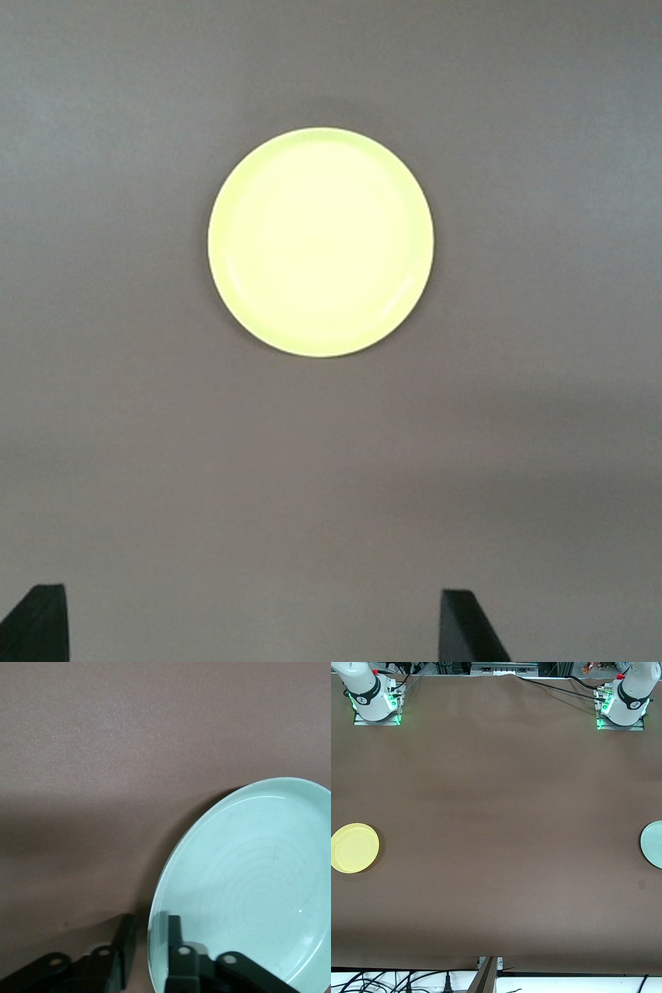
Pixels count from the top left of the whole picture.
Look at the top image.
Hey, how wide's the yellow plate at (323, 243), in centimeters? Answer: Around 18.4 centimeters
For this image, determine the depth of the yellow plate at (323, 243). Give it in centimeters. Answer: Around 53.0 centimeters
